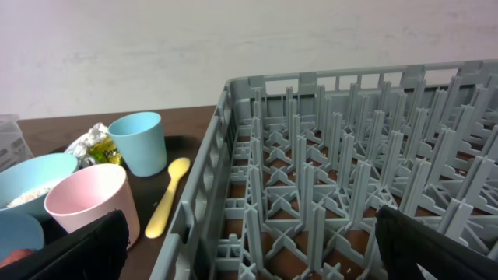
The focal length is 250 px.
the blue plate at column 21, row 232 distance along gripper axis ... 13.7 cm
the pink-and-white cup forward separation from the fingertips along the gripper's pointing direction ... 16.6 cm
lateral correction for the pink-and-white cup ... Left
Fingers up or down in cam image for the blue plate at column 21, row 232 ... Down
